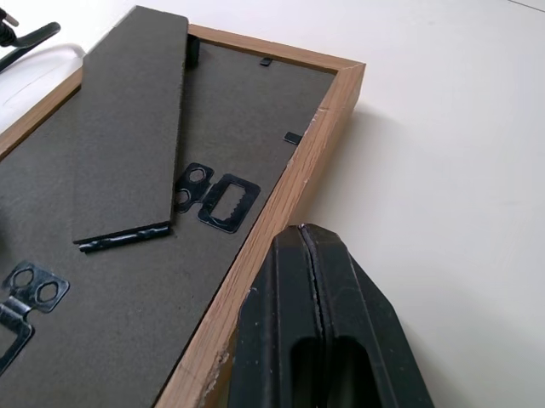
* **camera range to the spot at (87, 175) (inches):** 4.7
* **3D distance between the spot at (69, 155) and the spot at (19, 142) (inches):** 1.1
* **distance camera to the spot at (225, 357) (inches):** 3.2
* **depth reading for the spot at (19, 142) (inches):** 5.6
* **viewer distance to the spot at (429, 236) (inches):** 4.7
* **depth at the spot at (69, 155) (inches):** 5.2
* **range to the spot at (371, 318) (inches):** 2.4
